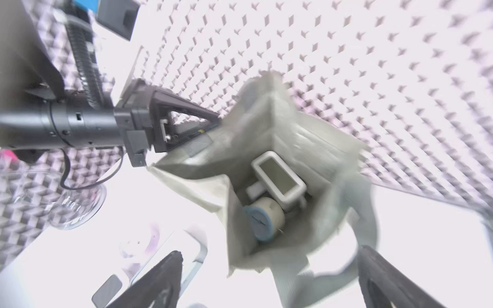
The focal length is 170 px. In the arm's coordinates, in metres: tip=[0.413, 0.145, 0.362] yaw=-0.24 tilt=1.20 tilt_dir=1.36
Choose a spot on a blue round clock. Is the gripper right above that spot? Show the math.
Blue round clock: pixel (259, 219)
Spot straight below the gripper: (266, 305)
Offset right in the image ≈ -0.004 m
Offset up in the image ≈ 0.127 m
Image right, in the arm's axes = (cos(yaw), sin(yaw)) = (cos(-0.24), sin(-0.24)) = (0.971, -0.238)
Image up, in the arm's axes = (-sin(yaw), cos(yaw)) = (0.238, 0.971)
Move = offset right · image right + offset up · image up = -0.004 · (0.971, -0.238) + 0.127 · (0.238, 0.971) = (0.026, 0.124) m
New position = tip + move = (0.413, 0.145) + (0.026, 0.124) = (0.439, 0.269) m
Distance to move = √(0.026² + 0.124²) = 0.127 m
Lined up (within 0.02 m)? 0.127 ≥ 0.02, so no
